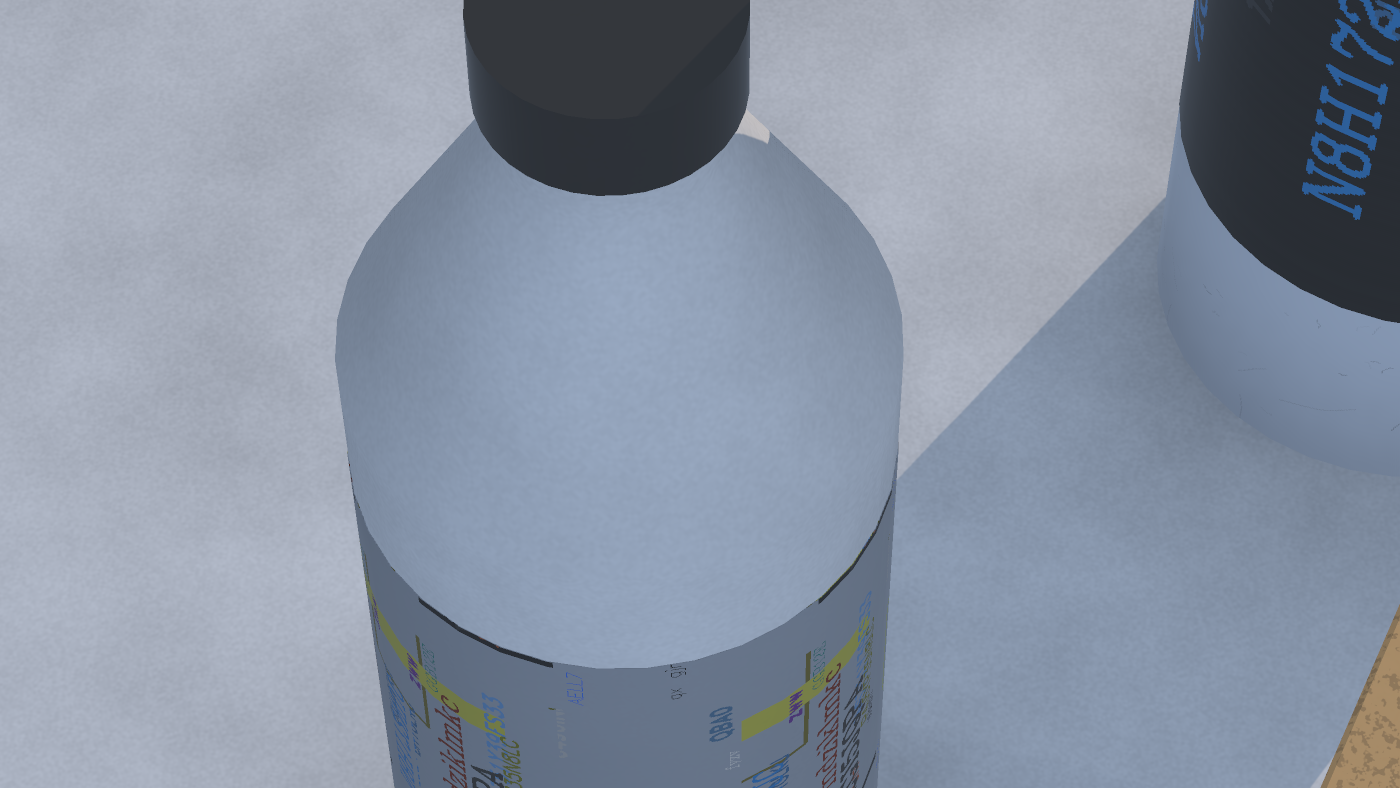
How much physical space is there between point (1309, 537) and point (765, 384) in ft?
0.632

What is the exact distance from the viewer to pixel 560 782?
1.621 ft

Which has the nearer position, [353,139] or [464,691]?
[464,691]

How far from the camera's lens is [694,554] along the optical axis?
0.453 meters

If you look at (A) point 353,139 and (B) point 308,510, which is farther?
(A) point 353,139

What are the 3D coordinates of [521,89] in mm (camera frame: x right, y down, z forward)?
(-18, -31, 416)

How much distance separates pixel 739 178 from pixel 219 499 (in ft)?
0.670

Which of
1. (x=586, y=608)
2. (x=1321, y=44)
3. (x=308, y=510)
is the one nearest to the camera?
(x=586, y=608)

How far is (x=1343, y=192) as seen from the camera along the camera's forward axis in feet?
1.882

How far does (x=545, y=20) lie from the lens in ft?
1.382

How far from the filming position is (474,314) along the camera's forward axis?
444 mm

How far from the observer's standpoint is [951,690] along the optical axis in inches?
23.79

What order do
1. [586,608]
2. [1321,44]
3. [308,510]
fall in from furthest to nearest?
[308,510] > [1321,44] > [586,608]

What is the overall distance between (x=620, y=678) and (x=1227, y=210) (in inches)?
6.54

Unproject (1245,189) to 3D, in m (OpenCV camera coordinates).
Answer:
(0.080, -0.030, 0.591)

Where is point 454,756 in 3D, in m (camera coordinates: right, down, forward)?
(-0.030, 0.045, 0.503)

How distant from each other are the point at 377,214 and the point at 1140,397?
126mm

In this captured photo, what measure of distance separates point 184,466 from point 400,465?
17.5 centimetres

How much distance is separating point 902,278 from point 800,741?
0.526ft

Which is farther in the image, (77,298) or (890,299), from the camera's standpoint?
(77,298)

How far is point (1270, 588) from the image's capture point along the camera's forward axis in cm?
61.4

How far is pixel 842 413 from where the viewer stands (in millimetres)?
458

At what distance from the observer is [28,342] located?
64.1 cm
